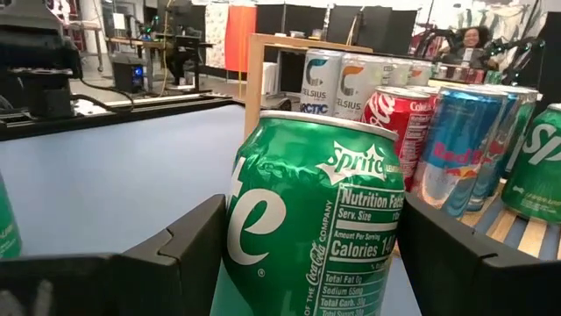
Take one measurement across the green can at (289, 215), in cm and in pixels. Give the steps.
True size ≈ 5.3 cm
Opposite edges: (228, 207), (396, 231)
Size in pixels = √((396 - 228)² + (231 - 207)²) = 170 px
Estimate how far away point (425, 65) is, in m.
0.367
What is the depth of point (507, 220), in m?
0.311
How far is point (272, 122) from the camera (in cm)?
9.4
